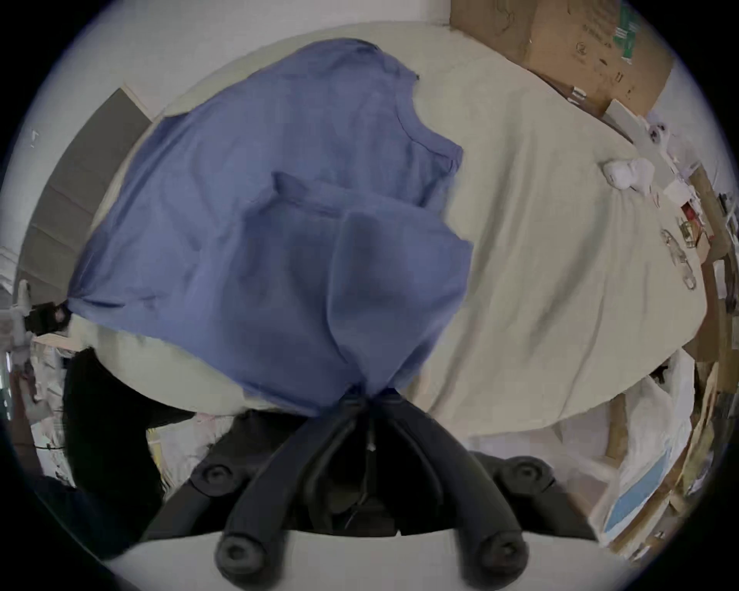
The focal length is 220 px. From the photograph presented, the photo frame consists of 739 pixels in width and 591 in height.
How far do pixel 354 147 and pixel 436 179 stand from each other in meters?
0.07

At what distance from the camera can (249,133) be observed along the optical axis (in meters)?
0.14

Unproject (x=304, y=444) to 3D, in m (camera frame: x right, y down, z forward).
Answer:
(-0.022, 0.049, 0.060)

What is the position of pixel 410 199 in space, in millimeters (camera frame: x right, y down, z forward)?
(29, -68, 142)

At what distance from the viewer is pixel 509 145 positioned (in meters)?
0.14

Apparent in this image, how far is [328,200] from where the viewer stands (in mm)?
139

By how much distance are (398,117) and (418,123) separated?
1.7cm

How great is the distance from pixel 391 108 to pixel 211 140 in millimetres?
172

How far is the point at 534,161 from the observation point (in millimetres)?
142

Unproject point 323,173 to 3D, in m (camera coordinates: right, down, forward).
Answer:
(-0.033, -0.089, 0.142)

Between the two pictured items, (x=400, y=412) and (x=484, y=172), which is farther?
(x=484, y=172)

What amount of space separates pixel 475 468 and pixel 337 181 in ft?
0.56

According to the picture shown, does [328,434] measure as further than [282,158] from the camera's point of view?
No

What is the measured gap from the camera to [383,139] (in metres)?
0.14

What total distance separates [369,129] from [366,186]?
5.8cm

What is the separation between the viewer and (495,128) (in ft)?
0.48

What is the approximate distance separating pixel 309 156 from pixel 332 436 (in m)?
0.18

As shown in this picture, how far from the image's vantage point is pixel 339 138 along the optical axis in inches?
5.61

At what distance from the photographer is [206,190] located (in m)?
0.14

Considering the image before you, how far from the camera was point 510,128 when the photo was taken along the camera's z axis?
146 millimetres
